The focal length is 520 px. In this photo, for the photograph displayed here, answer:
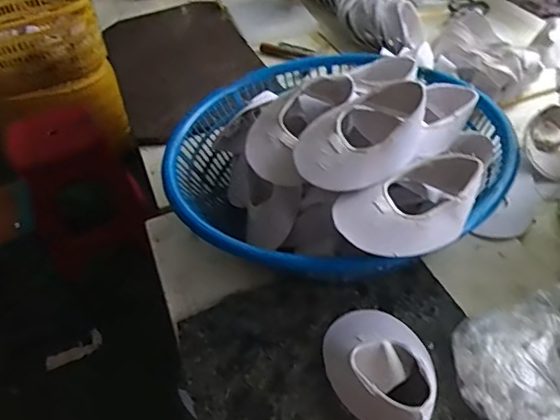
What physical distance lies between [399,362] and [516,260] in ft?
0.918

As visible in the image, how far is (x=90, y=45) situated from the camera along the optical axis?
1.920 metres

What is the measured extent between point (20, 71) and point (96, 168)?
486mm

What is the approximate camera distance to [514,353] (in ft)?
2.029

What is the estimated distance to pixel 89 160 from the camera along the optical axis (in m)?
1.707

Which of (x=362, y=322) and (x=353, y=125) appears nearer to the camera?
(x=362, y=322)

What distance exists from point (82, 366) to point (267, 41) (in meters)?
1.335

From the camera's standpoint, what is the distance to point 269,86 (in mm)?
1006

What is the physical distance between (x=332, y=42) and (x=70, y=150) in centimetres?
89.9

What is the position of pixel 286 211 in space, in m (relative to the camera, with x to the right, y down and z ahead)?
(0.010, 0.002, 0.762)

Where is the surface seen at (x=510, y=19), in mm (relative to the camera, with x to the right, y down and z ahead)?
(591, -489, 1329)

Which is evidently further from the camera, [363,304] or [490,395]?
[363,304]

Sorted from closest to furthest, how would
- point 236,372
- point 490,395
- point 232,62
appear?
point 490,395 → point 236,372 → point 232,62

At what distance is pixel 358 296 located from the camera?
0.738 meters

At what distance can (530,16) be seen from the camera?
4.282 feet

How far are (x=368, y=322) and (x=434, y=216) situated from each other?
0.181m

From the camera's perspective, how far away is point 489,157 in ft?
2.529

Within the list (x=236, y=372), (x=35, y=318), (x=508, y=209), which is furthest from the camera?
(x=35, y=318)

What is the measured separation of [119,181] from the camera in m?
1.813

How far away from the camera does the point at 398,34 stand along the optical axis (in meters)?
1.166

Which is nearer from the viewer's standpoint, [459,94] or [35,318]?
[459,94]

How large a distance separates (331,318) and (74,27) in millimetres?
1649

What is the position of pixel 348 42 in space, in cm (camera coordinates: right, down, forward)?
(16.9, -41.4, 127.9)
